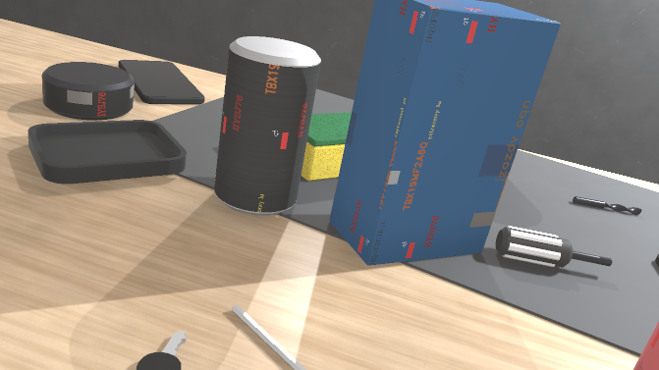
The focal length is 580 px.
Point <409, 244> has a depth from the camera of 0.413 m.
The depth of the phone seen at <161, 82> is 0.672 m.
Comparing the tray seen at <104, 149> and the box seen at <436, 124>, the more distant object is the tray.
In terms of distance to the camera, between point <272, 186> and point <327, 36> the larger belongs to point <327, 36>.
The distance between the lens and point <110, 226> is 0.395 m.
